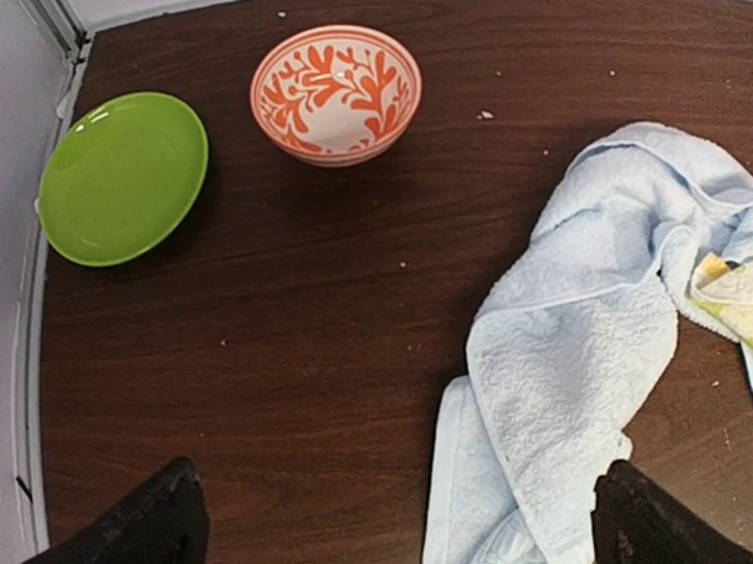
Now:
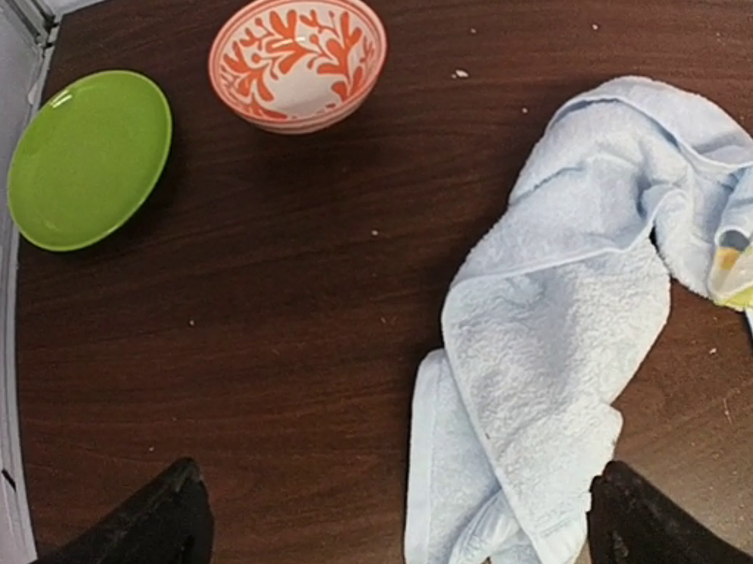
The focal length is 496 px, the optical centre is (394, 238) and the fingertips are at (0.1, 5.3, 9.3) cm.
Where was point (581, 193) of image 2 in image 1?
[598, 232]
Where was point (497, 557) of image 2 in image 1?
out of view
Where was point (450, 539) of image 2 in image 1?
[467, 556]
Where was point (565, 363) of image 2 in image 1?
[581, 392]
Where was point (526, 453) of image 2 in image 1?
[543, 474]
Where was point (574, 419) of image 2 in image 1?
[589, 443]
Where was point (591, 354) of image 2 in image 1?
[606, 384]
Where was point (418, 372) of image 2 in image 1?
[442, 397]
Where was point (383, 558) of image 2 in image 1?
out of view
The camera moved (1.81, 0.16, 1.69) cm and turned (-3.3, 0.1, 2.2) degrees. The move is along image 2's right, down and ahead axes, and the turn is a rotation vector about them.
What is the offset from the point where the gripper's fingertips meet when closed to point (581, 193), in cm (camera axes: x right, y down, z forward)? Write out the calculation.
Match in image 1: (598, 232)
Lens distortion: too large to triangulate
Estimated depth ≈ 29.9 cm
Right of the camera ≈ 11.9 cm
Down from the camera ≈ -2.9 cm
From the fingertips = (right, down, depth) − fingertips = (11.9, -2.9, 29.9) − (0.1, 5.3, 9.3) = (11.8, -8.2, 20.6) cm
Would the fingertips close on that exact spot? no
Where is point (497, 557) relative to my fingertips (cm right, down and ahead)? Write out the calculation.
Match in image 1: out of view, so can't triangulate
Estimated depth ≈ 22.8 cm
Right of the camera ≈ 5.6 cm
Down from the camera ≈ 17.4 cm
From the fingertips = (right, down, depth) − fingertips = (5.6, 17.4, 22.8) − (0.1, 5.3, 9.3) = (5.5, 12.1, 13.5) cm
Would the fingertips close on that exact spot? no
